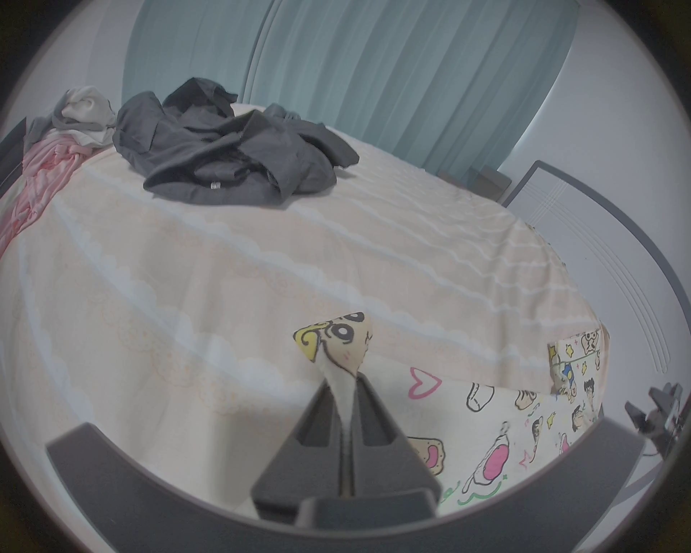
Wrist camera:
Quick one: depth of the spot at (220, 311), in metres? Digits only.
0.096
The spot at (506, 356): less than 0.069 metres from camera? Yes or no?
No.
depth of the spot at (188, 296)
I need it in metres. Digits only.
0.092
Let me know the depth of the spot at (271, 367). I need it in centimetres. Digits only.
8.8
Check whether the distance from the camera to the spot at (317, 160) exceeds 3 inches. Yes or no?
Yes.
